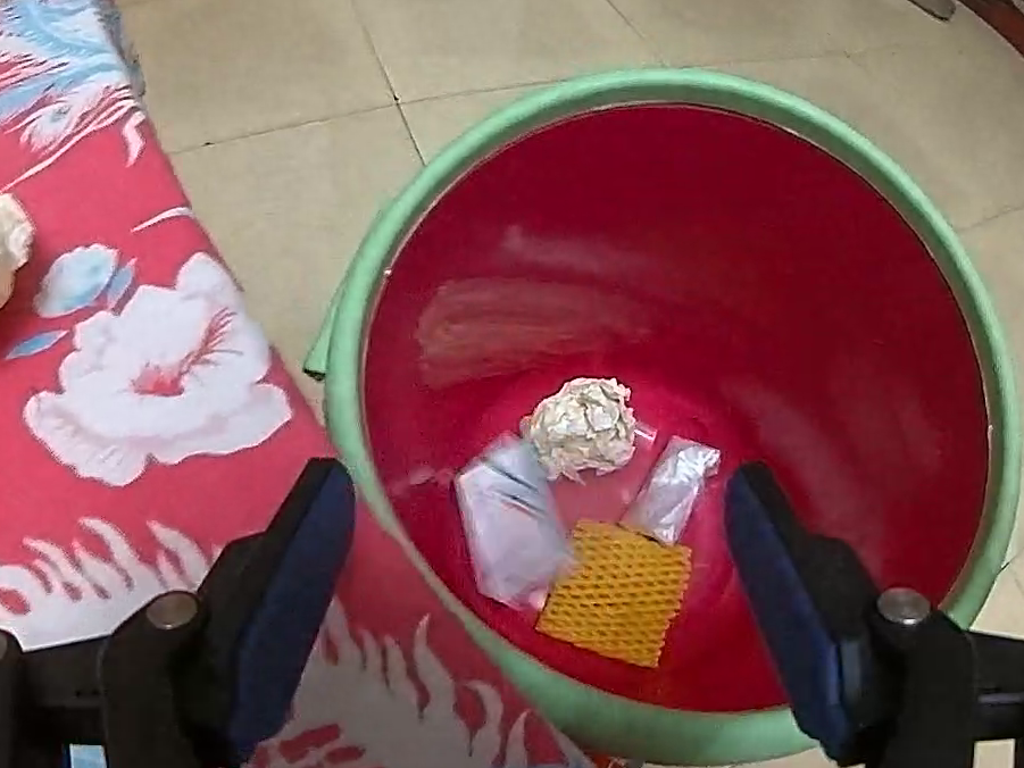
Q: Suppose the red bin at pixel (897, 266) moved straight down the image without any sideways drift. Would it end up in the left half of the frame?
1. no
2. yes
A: 1. no
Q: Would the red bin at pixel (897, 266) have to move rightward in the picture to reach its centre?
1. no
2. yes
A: 1. no
